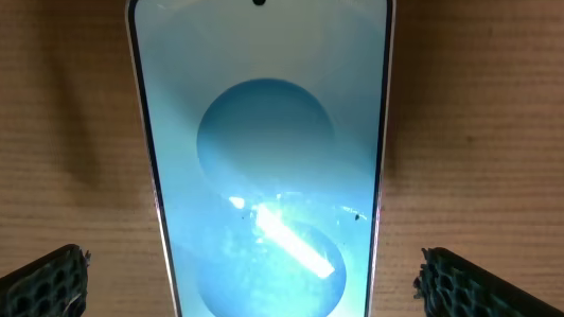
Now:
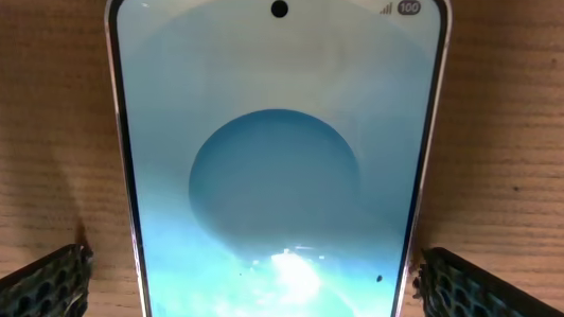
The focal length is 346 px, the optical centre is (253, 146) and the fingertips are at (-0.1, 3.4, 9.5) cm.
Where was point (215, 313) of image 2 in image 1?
[225, 253]
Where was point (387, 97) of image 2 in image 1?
[349, 65]
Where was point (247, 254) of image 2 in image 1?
[247, 201]
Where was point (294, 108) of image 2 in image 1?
[276, 77]
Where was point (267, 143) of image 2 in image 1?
[257, 107]
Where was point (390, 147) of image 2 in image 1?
[355, 107]
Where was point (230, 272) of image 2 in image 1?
[234, 217]
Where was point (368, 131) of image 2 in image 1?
[336, 95]
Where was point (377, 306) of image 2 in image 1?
[358, 241]
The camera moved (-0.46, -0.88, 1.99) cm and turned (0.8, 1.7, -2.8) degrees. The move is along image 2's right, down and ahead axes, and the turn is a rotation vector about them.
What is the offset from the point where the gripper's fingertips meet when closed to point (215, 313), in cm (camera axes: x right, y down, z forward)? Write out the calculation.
Match in image 1: (225, 253)
Lens distortion: small
Corrected for the turn = (225, 253) rotated by (-0.8, -1.7, 2.8) degrees = (209, 257)
Disparity in y = 257 - 313 = -56 px
Pixels from centre = 257 - 146 = 111 px
Depth = (focal length · move down - pixels from centre · move ahead) / disparity = (346 · (-0.88) - 111 · 1.99) / (-56) = (-304.48 - 220.89) / (-56) = -525.37 / (-56) = 9.4 cm
Right of the camera = (x - centre x) · depth / focal length = (215 - 253) · 9.4 / 346 = -1.0 cm
Down from the camera = (y - centre y) · depth / focal length = (313 - 146) · 9.4 / 346 = 4.5 cm
Offset = (right, down, depth) - fingertips = (-1.0, 4.5, 9.4) - (-0.1, 3.4, 9.5) = (-0.9, 1.1, -0.1) cm
Between the fingers? maybe
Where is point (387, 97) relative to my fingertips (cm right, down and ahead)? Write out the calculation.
Match in image 1: (349, 65)
Lens distortion: small
Corrected for the turn = (349, 65) rotated by (-0.8, -1.7, 2.8) degrees = (341, 75)
Disparity in x = 341 - 387 = -46 px
Pixels from centre = 341 - 253 = 88 px
Depth = (focal length · move right - pixels from centre · move ahead) / disparity = (346 · (-0.46) - 88 · 1.99) / (-46) = (-159.16 - 175.12) / (-46) = -334.28 / (-46) = 7.3 cm
Right of the camera = (x - centre x) · depth / focal length = (387 - 253) · 7.3 / 346 = 2.8 cm
Down from the camera = (y - centre y) · depth / focal length = (97 - 146) · 7.3 / 346 = -1.0 cm
Offset = (right, down, depth) - fingertips = (2.8, -1.0, 7.3) - (-0.1, 3.4, 9.5) = (2.9, -4.4, -2.2) cm
Between the fingers? no
